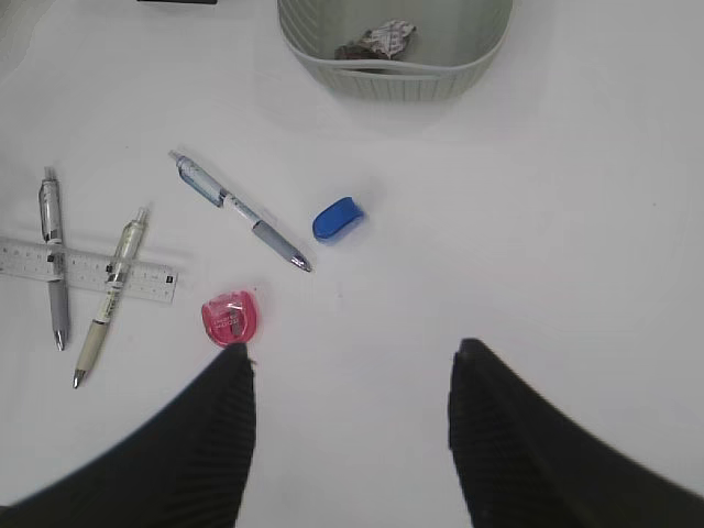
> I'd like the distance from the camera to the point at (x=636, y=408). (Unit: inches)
Around 15.2 inches.
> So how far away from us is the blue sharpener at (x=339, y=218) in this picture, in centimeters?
Around 38.9 centimeters.
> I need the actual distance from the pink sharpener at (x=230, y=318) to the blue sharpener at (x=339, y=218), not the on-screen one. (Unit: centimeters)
Around 11.3 centimeters.
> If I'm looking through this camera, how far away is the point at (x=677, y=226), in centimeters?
Around 39.5 centimeters.
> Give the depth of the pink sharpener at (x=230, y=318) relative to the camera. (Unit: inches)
Around 16.1 inches.
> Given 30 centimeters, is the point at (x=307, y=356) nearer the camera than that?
No.
